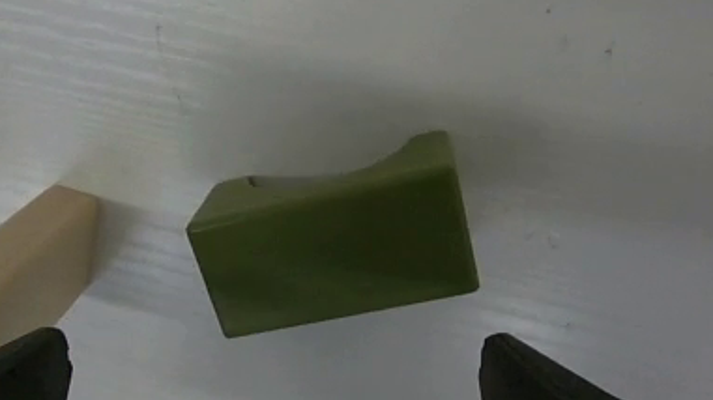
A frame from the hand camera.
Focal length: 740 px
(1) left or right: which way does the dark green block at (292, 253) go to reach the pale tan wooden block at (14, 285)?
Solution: Left.
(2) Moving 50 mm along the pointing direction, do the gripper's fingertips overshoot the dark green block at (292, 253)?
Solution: Yes.
